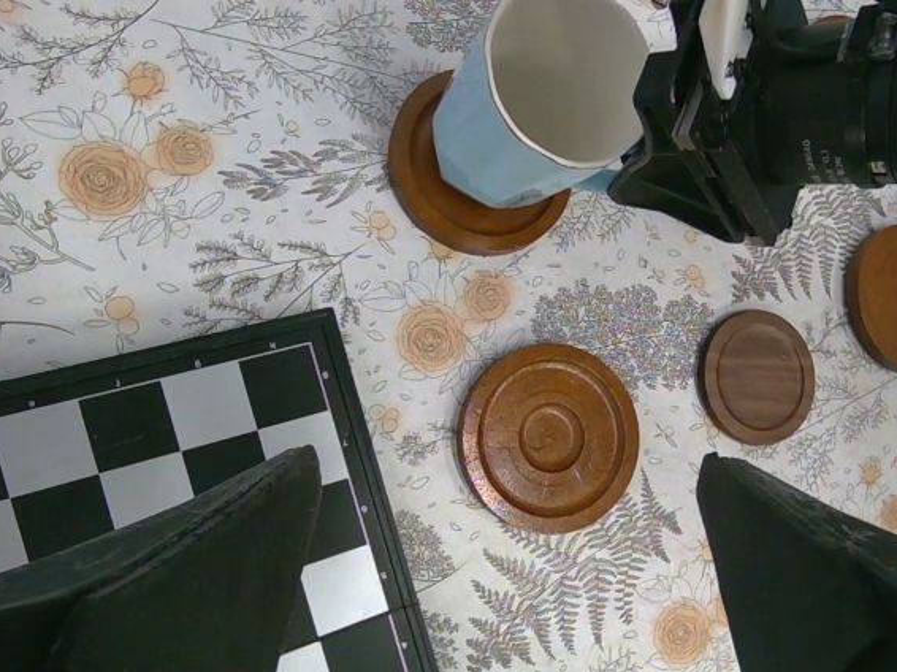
[request] Quick sanity check: is the black-and-white chequered board at (5, 468) closer than 0.18 m to the end effector tips? Yes or no?
[reply] no
[request] how far ahead along the gripper direction is the dark coaster at (756, 373)
Answer in meters. Number only.
[reply] 0.213
[request] Please say distance from gripper finger tip until the light blue cup at (538, 106). Answer in meters. Number only.
[reply] 0.242
[request] how much to nudge the hand left or right for the orange-brown coaster at (547, 412)
Answer in meters. Number only. Positive means left.
[reply] -0.018
[request] how much left or right till im lined up with the dark coaster at (756, 373)
Answer in meters. Number only. Use signs: + is left.
[reply] -0.157
[request] How far ahead along the tool axis is the orange-brown coaster at (547, 412) from the TCP? Answer in meters. Number only.
[reply] 0.163
